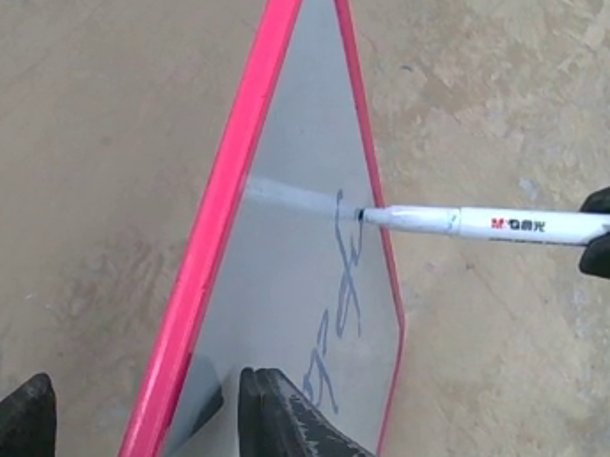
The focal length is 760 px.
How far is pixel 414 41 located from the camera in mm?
512

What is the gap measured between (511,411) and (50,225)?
282 millimetres

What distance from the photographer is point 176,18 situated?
0.496m

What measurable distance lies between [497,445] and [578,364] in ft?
0.223

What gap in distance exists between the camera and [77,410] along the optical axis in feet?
1.312

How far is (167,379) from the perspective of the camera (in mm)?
116

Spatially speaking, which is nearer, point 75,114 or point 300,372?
point 300,372

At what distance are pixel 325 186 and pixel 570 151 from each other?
0.346 m

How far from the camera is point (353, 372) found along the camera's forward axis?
0.841 ft

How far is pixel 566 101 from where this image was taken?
509mm

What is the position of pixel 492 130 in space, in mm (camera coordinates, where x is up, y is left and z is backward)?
(60, -114, -494)

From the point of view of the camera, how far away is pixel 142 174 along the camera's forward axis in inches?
17.89

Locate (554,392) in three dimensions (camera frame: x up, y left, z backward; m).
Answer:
(-0.091, -0.136, -0.440)

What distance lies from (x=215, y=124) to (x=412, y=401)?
20.1 centimetres

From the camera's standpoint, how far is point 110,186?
0.448 m

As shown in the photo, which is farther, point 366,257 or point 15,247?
point 15,247

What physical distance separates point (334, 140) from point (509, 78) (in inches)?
13.79

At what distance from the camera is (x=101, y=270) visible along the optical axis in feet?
1.410

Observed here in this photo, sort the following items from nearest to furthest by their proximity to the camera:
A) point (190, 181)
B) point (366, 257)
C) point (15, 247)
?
point (366, 257) → point (15, 247) → point (190, 181)

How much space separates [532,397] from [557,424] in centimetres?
1.9

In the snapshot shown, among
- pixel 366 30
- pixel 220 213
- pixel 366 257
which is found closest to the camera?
pixel 220 213

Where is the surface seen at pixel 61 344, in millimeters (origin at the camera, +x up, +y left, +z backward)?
(-65, 137, -411)

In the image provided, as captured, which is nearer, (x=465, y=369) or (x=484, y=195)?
(x=465, y=369)
